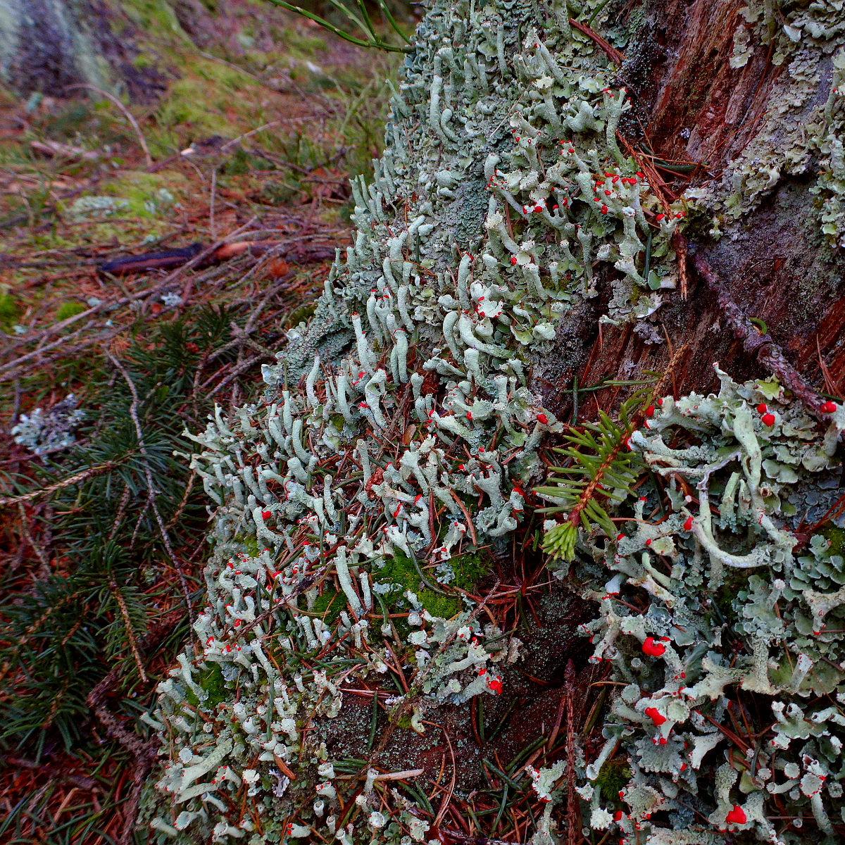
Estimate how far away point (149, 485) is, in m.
0.37
